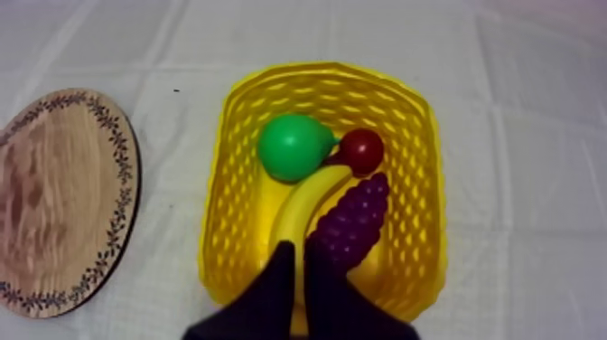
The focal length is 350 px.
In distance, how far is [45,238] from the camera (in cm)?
32.9

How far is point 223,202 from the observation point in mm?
277

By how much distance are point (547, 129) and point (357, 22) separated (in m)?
0.303

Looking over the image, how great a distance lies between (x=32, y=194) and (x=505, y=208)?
586mm

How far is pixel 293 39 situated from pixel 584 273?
0.485 m

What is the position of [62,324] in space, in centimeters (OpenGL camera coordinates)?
(-28.5, -17.3, -29.6)

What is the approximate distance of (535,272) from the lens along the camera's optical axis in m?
0.333

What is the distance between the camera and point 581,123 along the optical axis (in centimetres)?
40.8

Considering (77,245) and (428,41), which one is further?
(428,41)

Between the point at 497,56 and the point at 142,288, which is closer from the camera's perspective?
the point at 142,288

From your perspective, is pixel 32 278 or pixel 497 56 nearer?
pixel 32 278

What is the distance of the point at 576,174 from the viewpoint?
0.379 metres

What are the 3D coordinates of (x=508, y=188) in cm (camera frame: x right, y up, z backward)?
(23.0, -2.0, -36.9)

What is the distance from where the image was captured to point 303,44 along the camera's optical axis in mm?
431

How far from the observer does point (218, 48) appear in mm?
427

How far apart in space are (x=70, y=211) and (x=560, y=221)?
0.596m

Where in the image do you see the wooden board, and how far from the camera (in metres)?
(54, 199), 0.347 metres

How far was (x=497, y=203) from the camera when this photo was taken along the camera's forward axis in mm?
362

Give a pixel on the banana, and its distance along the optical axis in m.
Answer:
(303,203), 0.323 m
